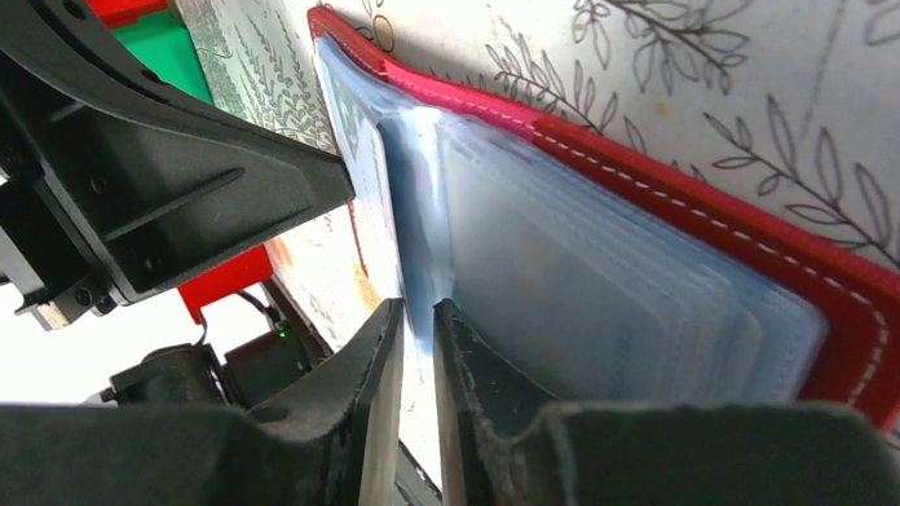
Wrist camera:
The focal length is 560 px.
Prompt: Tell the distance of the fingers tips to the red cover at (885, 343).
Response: Looks like 4.1in.

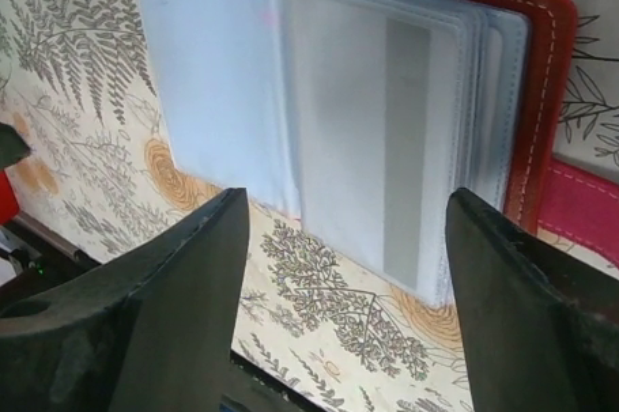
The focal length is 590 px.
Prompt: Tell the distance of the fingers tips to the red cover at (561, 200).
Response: Looks like 2.1in.

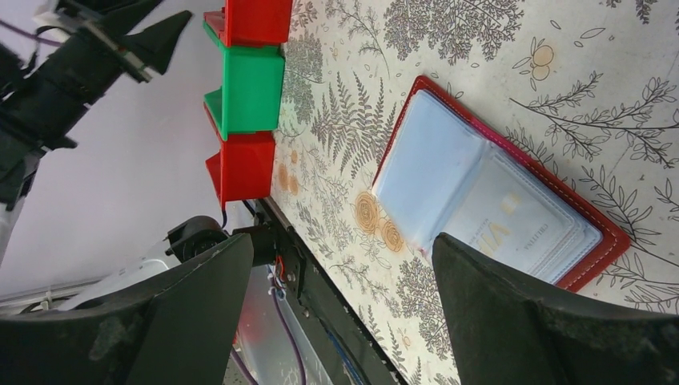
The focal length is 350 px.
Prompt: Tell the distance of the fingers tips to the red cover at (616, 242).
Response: Looks like 4.7in.

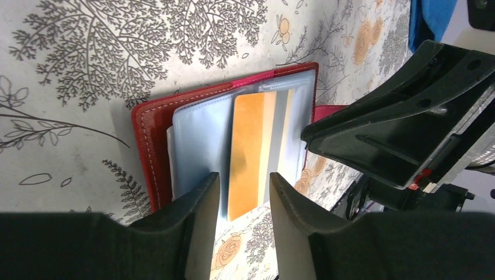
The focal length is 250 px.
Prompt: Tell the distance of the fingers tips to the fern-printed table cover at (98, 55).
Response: Looks like 3.7in.

